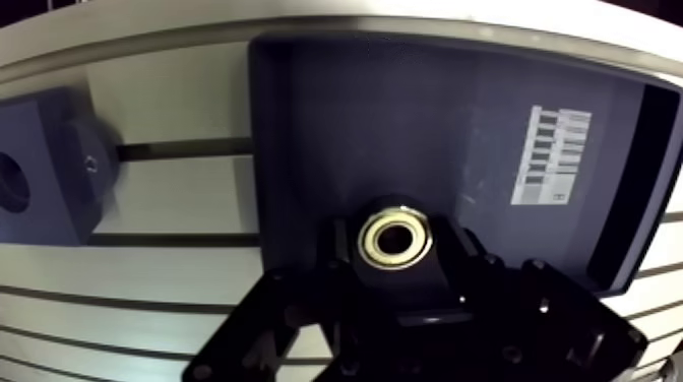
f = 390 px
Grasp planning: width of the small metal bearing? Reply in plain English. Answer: The small metal bearing measures 3.4 centimeters across.
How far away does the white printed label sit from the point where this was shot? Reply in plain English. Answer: The white printed label appears at a camera distance of 15.6 centimeters.
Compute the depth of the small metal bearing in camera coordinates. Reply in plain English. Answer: The estimated depth of the small metal bearing from the camera is 17.7 centimeters.
